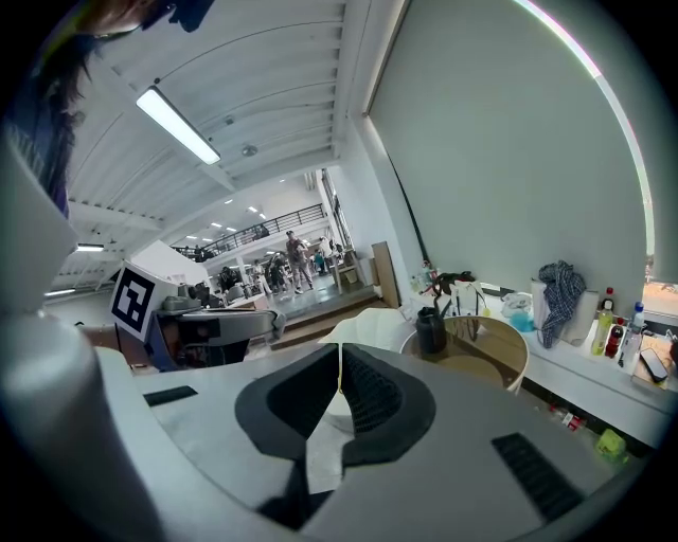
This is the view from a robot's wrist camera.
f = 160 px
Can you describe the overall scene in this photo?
A dark two-fingered gripper points into a large white indoor space with ceiling lights and a railed upper level. On the right, a white ledge below a big pale panel holds bottles, a bunched patterned cloth and other clutter. People can be seen in the background.

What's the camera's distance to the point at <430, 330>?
about 2.0 ft

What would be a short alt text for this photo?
Fisheye view of a gripper in a workspace

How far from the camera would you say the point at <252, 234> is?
about 16.5 ft

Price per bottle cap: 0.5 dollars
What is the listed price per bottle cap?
0.5 dollars

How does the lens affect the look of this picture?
A wide fisheye lens bends straight lines into curves and leaves the corners dark.

